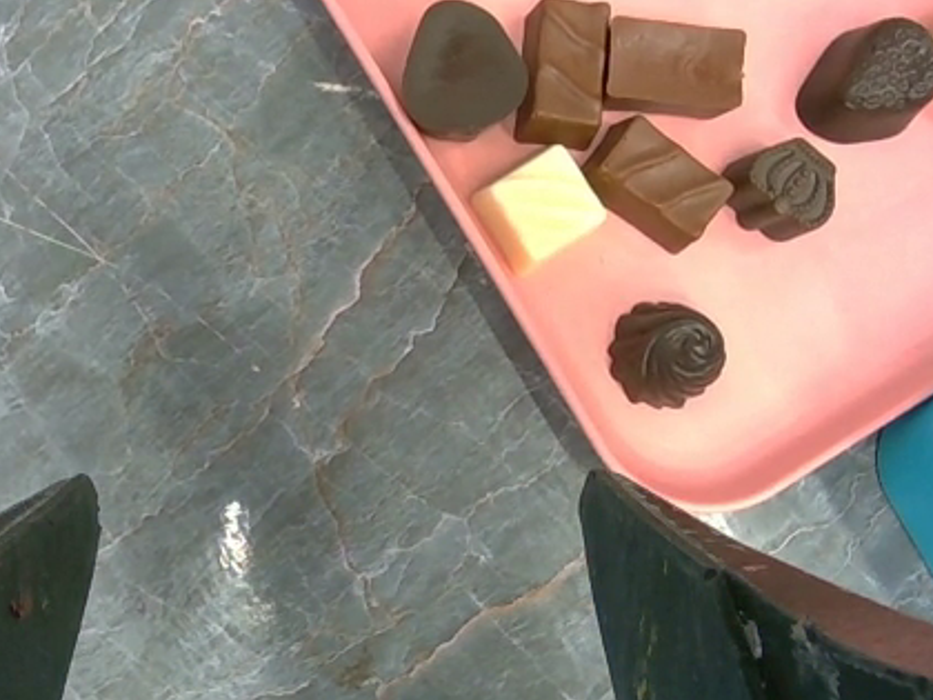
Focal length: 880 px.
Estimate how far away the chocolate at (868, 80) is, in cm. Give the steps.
Real size ≈ 2.9 cm
Opposite edges: (830, 45), (911, 120)
Size in the image = √((911 - 830)² + (120 - 45)²) = 110 px
Depth = focal length × real size / size in the image = 880 × 2.9 / 110 = 23.2 cm
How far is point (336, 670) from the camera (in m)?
0.238
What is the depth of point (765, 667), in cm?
8.5
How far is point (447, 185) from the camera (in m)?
0.224
